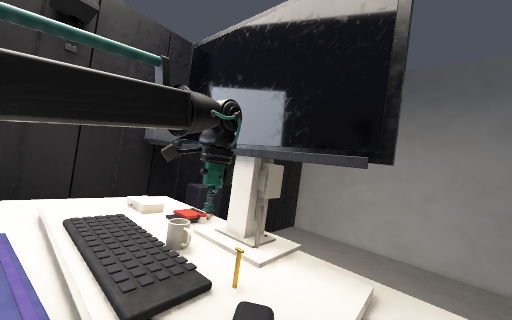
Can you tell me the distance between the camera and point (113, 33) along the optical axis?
1.588 metres

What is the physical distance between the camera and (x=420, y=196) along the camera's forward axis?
290.0 centimetres

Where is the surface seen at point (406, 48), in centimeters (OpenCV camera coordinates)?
(35.2, -26.1, 49.1)

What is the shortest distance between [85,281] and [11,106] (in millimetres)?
435

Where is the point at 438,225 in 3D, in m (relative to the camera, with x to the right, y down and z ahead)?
(2.391, 0.858, 2.752)

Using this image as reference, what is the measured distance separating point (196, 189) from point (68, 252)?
4.580ft

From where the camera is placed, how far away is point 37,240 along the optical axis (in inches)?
25.57

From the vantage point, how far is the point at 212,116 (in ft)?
1.190

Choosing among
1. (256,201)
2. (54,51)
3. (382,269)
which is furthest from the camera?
(382,269)

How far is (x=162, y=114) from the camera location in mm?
294

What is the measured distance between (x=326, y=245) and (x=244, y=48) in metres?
3.154

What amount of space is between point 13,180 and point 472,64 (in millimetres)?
4694

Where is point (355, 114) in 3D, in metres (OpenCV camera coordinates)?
(0.257, -0.117, 0.542)

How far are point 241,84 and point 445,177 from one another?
3.239 metres

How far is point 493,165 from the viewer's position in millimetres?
2502

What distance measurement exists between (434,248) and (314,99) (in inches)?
130.79

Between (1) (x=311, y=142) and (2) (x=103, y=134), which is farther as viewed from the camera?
(2) (x=103, y=134)

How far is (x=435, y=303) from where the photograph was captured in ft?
6.543

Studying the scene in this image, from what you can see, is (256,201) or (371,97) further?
(256,201)

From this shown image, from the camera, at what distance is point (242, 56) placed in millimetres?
840

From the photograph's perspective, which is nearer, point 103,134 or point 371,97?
point 371,97

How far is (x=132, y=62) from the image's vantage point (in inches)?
66.79

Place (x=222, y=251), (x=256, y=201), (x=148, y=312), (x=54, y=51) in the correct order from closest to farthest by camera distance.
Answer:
(x=148, y=312)
(x=222, y=251)
(x=256, y=201)
(x=54, y=51)
